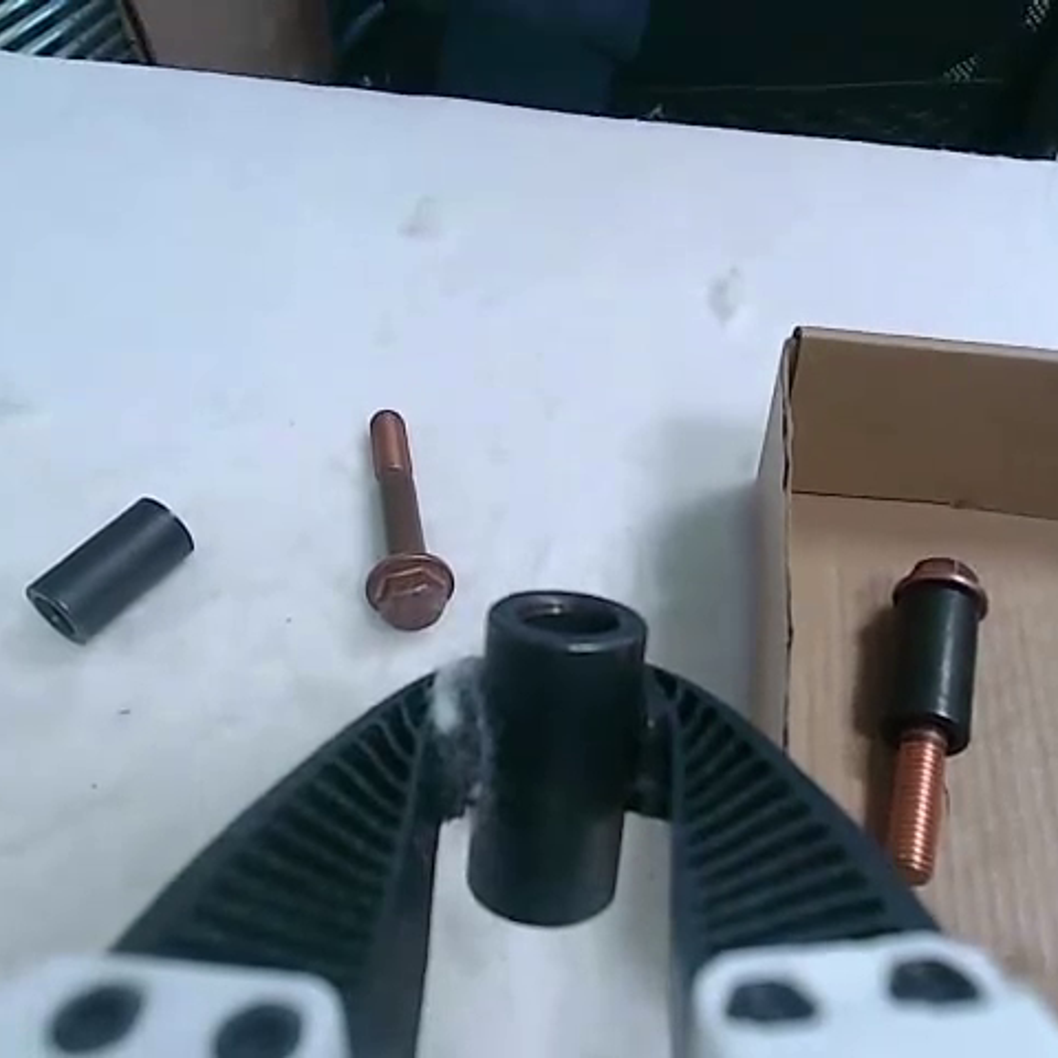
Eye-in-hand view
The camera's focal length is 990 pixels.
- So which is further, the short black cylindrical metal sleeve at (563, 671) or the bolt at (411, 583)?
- the bolt
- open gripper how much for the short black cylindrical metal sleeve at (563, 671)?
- 1.9 centimetres
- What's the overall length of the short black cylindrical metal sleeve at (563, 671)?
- 4.2 centimetres
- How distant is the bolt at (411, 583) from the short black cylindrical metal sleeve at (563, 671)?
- 11.9 centimetres
